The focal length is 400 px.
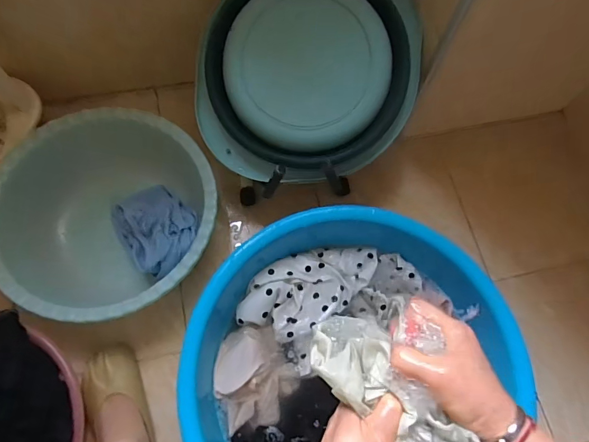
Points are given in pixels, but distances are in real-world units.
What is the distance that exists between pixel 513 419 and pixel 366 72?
0.519 metres

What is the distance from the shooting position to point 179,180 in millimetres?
817

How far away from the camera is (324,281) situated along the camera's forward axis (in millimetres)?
690

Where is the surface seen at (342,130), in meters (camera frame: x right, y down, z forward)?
(0.079, -0.151, 0.660)

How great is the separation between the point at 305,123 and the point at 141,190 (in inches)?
14.75

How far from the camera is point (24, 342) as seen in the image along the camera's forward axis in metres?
0.565

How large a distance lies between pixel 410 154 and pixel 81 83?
2.334ft

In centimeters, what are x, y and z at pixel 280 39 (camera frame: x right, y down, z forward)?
(-2.3, -29.4, 64.0)

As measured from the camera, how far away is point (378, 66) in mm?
640

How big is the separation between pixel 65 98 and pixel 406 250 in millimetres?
793

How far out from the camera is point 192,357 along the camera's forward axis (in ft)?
1.875

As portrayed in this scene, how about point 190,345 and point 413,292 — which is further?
point 413,292

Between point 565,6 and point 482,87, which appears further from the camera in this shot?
point 482,87

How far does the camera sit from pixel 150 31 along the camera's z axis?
30.61 inches

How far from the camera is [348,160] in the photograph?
0.660m

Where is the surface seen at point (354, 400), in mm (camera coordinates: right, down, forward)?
(47, 140, 319)

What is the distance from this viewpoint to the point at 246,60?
0.645 meters

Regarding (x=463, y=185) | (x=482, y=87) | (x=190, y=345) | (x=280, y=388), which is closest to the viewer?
(x=190, y=345)

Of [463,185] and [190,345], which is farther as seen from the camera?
[463,185]

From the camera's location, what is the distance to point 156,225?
0.711m

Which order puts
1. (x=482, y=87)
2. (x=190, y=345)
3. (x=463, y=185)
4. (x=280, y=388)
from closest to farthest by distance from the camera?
(x=190, y=345) < (x=280, y=388) < (x=482, y=87) < (x=463, y=185)

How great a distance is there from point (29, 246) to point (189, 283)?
0.944 ft

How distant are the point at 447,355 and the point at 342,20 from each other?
0.532m
